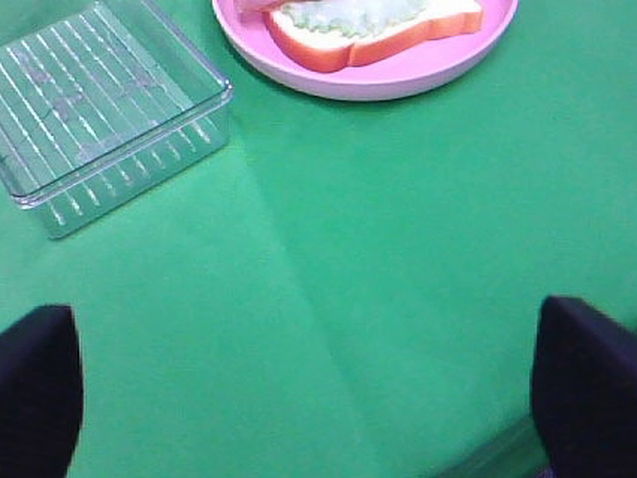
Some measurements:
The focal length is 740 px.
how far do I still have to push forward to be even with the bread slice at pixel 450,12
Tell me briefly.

39.5 centimeters ahead.

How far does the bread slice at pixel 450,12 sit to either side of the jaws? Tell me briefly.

Around 10.4 centimeters to the right.

